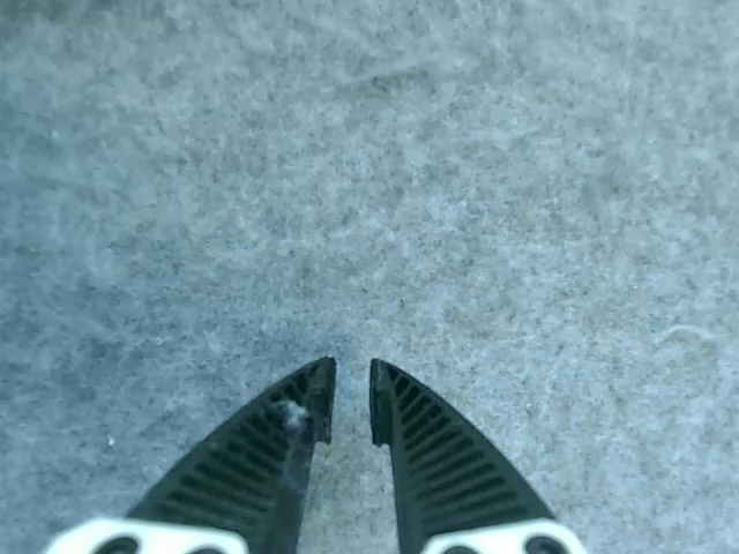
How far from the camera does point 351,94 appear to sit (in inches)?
6.66
